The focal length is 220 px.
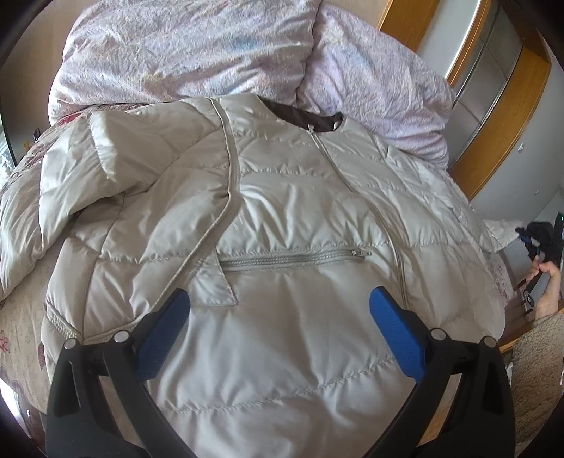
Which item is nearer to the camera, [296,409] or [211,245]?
[296,409]

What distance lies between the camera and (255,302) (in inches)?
5.27

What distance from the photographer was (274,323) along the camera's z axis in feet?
0.415

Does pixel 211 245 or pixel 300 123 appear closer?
pixel 211 245

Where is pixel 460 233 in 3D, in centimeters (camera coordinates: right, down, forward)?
(32.1, 0.6, 28.5)

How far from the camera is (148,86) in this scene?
0.296 m

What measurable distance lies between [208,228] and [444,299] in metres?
0.256

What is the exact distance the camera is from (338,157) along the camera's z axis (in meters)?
0.327

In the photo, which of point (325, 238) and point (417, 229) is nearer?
point (325, 238)

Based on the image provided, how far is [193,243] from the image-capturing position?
0.484ft

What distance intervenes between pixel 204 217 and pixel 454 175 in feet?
6.220

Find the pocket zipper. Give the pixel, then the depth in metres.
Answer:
(296, 259), 0.162 metres

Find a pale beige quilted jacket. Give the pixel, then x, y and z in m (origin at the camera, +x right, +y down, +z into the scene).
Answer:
(282, 218), at (0.001, -0.009, 0.175)

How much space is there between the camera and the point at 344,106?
431mm

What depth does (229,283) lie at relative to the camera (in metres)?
0.139

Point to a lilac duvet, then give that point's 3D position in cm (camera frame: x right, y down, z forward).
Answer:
(197, 53), at (-16.9, -36.0, 30.4)

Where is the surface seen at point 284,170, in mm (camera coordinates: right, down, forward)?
(5, -66, 235)

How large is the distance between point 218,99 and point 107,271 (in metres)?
0.333

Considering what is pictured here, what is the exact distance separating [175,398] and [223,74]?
1.565 ft

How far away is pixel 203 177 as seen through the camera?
0.650 feet
